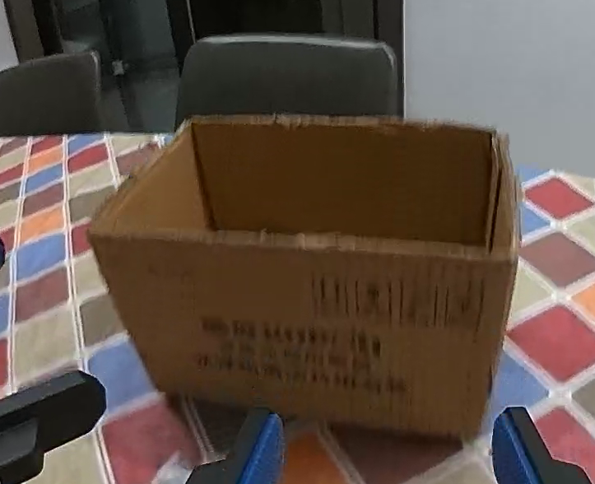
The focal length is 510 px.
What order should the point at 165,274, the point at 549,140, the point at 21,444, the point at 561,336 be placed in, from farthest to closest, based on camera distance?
the point at 549,140, the point at 561,336, the point at 165,274, the point at 21,444

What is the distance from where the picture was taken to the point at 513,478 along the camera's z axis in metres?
0.091

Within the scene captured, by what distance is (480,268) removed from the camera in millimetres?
209

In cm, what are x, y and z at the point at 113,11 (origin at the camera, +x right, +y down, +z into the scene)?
(-70.4, -84.0, 164.8)

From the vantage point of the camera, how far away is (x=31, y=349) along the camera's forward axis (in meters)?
0.424

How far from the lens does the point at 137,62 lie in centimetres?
177.7

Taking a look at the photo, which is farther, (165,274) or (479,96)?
(479,96)

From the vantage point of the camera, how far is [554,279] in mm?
401

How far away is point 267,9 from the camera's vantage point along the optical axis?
132.84 inches

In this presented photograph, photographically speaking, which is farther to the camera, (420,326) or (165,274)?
(165,274)

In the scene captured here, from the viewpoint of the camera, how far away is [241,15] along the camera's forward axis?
3.449m

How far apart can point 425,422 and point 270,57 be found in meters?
0.596

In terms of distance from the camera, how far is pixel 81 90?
0.887m

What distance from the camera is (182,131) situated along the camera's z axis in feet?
1.212

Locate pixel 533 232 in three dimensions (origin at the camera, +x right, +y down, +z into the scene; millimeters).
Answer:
(227, -12, 455)

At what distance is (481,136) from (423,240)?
0.316ft

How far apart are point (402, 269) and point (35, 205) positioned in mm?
599

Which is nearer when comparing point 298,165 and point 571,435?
point 571,435

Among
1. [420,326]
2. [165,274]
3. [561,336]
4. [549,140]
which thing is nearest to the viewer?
[420,326]

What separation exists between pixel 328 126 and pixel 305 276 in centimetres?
14.8

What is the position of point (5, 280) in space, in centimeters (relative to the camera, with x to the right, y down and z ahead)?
(-34.1, 3.6, 51.7)

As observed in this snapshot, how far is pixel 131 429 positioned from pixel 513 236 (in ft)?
0.961

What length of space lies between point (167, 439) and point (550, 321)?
308 millimetres
